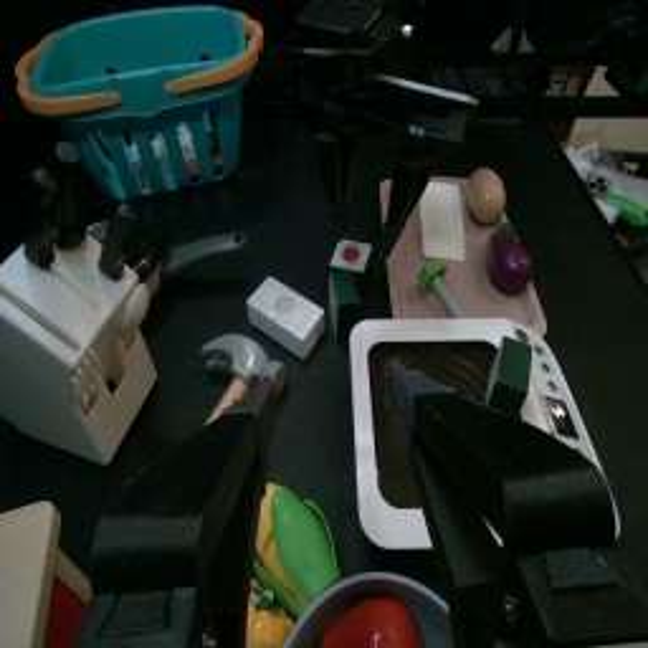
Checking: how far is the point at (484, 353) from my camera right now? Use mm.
Depth: 343 millimetres.
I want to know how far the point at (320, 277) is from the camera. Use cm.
The depth is 45.7 centimetres.
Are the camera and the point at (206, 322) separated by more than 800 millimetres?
no
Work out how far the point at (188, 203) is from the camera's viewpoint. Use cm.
53.7 centimetres.
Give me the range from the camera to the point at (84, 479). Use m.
0.328 metres, roughly.
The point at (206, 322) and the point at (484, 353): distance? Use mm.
About 275 millimetres, straight-line.
